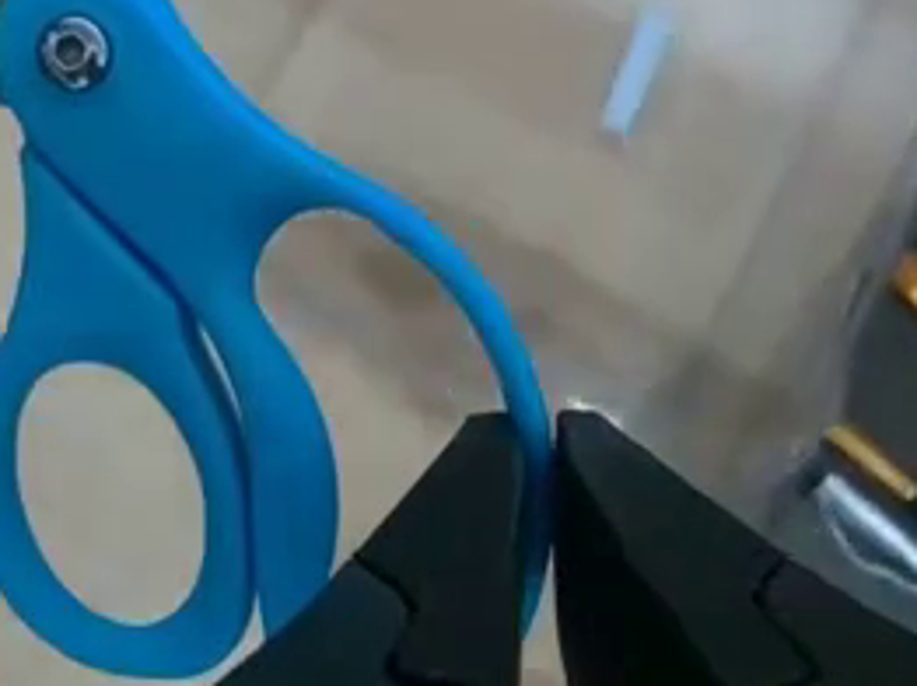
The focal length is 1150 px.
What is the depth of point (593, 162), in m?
0.337
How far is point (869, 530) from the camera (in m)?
0.317
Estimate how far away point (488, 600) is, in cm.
7.0
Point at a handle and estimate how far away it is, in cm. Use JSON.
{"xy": [99, 313], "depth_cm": 11.6}
